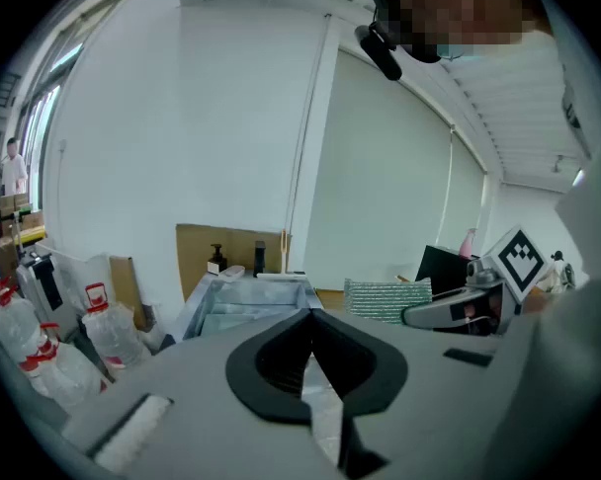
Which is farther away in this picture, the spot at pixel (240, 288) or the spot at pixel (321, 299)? the spot at pixel (321, 299)
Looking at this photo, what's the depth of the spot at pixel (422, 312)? 13.9 centimeters
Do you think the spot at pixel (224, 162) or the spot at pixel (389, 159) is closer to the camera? the spot at pixel (224, 162)
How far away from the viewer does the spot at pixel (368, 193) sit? 106.2 centimeters
